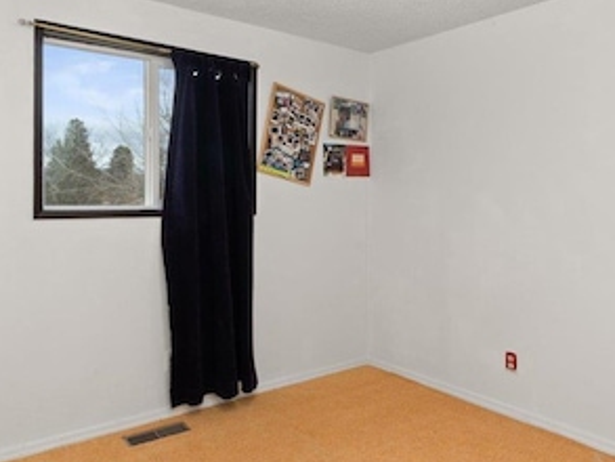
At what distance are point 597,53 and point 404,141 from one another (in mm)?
1375

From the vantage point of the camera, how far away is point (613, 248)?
2686 millimetres

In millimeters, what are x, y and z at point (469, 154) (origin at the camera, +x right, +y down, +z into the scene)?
(1016, -488, 3354)

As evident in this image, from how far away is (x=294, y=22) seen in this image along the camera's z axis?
333 cm

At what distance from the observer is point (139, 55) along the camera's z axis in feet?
10.00

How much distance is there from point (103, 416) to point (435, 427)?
1.80 metres

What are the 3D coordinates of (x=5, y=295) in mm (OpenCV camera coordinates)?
(-1448, 300, 2629)

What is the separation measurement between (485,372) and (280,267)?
4.72 feet

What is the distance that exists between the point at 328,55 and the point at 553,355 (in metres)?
2.41

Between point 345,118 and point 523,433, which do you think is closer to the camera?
point 523,433

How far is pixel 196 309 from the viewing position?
3.09 m

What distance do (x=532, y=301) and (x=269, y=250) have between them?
1.61 meters

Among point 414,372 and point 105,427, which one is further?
point 414,372

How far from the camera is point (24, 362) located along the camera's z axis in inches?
106

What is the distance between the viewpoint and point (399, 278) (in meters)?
3.86

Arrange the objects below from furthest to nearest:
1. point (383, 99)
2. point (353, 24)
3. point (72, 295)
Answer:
point (383, 99), point (353, 24), point (72, 295)

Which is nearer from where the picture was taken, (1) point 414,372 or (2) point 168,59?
(2) point 168,59

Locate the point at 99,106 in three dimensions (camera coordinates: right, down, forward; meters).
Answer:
(-1.14, -0.69, 2.96)

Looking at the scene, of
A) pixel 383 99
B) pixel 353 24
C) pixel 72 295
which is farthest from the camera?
pixel 383 99

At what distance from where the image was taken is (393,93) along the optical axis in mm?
3855

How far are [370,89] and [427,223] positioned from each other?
3.74ft

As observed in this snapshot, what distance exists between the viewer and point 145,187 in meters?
3.14

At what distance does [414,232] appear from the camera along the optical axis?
3.74 m
